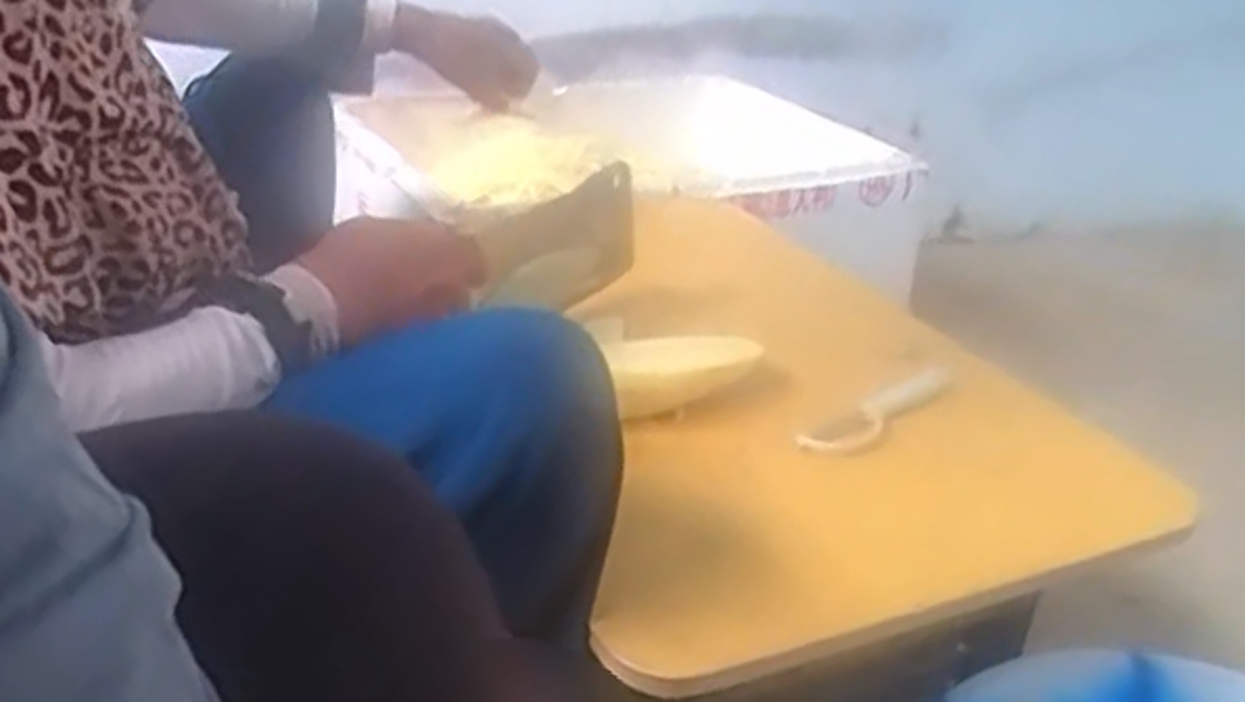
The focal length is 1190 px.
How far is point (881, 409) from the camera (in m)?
0.790
